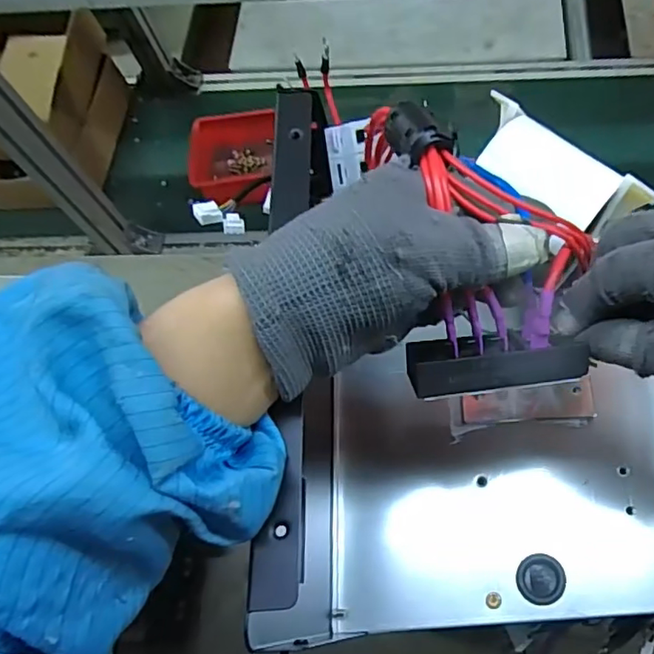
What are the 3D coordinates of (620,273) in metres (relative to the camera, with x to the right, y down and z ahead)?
(0.124, -0.022, 0.221)

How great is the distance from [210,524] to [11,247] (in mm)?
947

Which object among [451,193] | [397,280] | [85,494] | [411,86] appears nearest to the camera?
[85,494]

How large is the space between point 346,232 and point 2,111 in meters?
0.673

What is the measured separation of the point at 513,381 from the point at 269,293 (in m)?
0.119

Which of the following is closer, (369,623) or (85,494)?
(85,494)

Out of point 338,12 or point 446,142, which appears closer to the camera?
point 446,142

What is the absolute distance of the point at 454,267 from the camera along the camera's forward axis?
0.727ft

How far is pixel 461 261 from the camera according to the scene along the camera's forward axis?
222 mm

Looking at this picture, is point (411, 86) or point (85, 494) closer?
point (85, 494)

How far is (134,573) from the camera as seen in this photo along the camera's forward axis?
225 millimetres

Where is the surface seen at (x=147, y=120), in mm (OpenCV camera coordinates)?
(-284, -344, 1110)

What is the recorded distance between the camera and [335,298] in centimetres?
21.3

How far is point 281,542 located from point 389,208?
0.137 metres

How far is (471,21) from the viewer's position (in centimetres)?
104.2

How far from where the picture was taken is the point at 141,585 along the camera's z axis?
23.1 cm

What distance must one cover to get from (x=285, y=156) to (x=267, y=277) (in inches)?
5.05

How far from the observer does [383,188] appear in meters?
0.231

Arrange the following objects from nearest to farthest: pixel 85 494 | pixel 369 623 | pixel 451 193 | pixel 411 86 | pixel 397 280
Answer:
pixel 85 494 < pixel 397 280 < pixel 451 193 < pixel 369 623 < pixel 411 86

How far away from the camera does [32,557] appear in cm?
19.4

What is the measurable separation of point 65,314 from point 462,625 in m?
0.276

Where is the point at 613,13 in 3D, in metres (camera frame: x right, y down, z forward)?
(0.519, -0.553, 0.989)

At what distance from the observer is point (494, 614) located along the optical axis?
1.042 feet
